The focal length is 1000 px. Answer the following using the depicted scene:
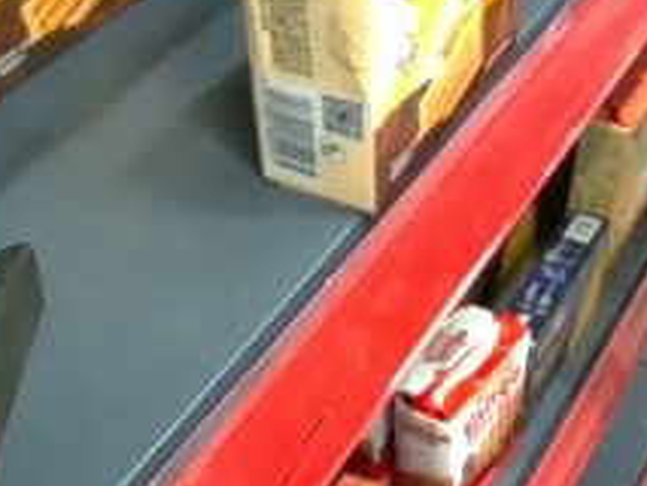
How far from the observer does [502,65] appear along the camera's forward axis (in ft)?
1.353

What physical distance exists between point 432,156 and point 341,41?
0.265 feet

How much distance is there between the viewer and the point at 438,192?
0.360 meters

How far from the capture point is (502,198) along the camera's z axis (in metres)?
0.390

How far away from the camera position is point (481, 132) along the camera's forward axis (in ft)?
1.248

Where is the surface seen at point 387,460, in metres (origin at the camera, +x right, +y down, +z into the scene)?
(0.044, 0.156, 0.713)

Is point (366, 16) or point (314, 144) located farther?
point (314, 144)

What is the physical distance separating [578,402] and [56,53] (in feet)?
1.758

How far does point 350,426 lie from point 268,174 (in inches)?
3.68

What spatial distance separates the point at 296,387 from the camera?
0.301m

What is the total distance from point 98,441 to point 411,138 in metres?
0.142

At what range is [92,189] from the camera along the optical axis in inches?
14.25

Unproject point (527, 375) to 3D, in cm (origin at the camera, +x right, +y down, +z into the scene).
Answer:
(14.6, 9.8, 73.5)

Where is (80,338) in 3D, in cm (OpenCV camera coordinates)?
(-7.4, 3.0, 30.9)

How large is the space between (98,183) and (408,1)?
0.128 meters

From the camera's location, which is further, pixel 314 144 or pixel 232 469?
pixel 314 144

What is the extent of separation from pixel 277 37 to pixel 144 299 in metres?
0.089

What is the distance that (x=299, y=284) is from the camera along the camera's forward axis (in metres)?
0.323

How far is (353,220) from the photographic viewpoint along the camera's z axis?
0.343m

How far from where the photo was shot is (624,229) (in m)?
0.896
